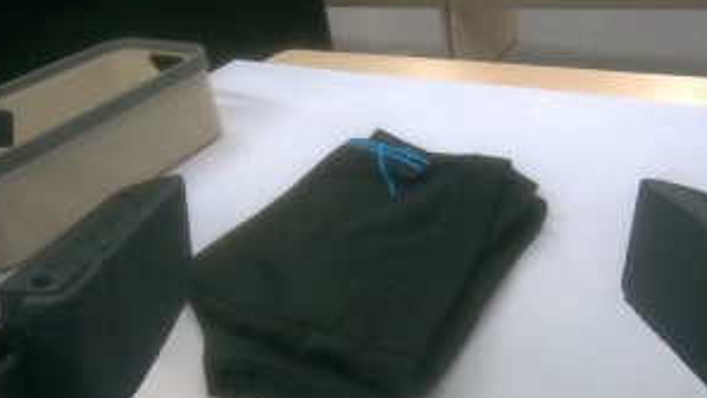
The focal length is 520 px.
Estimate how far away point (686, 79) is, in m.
0.488
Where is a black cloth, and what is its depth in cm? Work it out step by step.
Location: (343, 287)
Edge pixels: (222, 397), (508, 160)
Apparent size = sqrt((508 - 222)**2 + (397 - 160)**2) = 371 px
Real size ~ 22.0 cm
Distance = focal length * real size / apparent size = 520 * 22.0 / 371 = 30.8 cm
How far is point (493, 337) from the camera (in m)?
0.270
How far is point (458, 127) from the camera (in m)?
0.461
